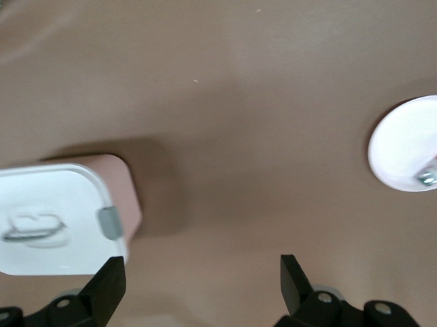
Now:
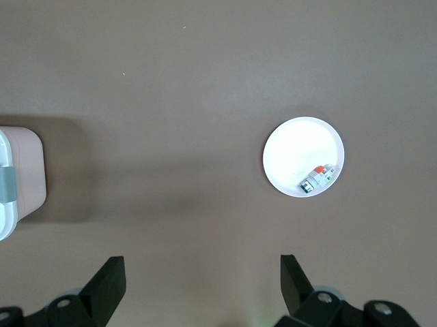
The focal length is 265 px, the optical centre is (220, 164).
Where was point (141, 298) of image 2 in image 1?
[244, 296]
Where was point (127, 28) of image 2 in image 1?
[192, 27]
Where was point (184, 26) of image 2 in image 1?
[259, 10]
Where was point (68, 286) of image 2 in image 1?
[175, 288]
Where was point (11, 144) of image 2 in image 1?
[108, 185]
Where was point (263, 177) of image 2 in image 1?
[368, 172]
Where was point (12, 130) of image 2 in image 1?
[100, 163]
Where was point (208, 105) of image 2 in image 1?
[297, 99]
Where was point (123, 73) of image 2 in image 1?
[196, 80]
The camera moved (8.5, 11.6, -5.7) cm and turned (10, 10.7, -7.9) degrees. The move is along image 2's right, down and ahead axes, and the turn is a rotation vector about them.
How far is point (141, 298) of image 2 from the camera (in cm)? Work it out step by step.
Same point in image 1: (244, 296)
Lens distortion: small
With the camera's turn undone = (244, 296) rotated by (-10, -10.7, 7.9) degrees = (170, 360)
Shift in y = 360 - 298 = 62 px
Pixels from centre = 360 - 164 = 196 px
Depth = (focal length * move down - pixels from centre * move ahead) / shift = (265 * 11.6 - 196 * (-5.7)) / 62 = (3074 - (-1117.2)) / 62 = 4191.2 / 62 = 67.6 cm
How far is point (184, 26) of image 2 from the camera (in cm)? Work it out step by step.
Same point in image 1: (259, 10)
Lens distortion: small
With the camera's turn undone = (259, 10) rotated by (-10, -10.7, 7.9) degrees = (224, 71)
Shift in y = 71 - 26 = 45 px
Pixels from centre = 71 - 164 = -93 px
Depth = (focal length * move down - pixels from centre * move ahead) / shift = (265 * 11.6 - (-93) * (-5.7)) / 45 = (3074 - 530.1) / 45 = 2543.9 / 45 = 56.5 cm
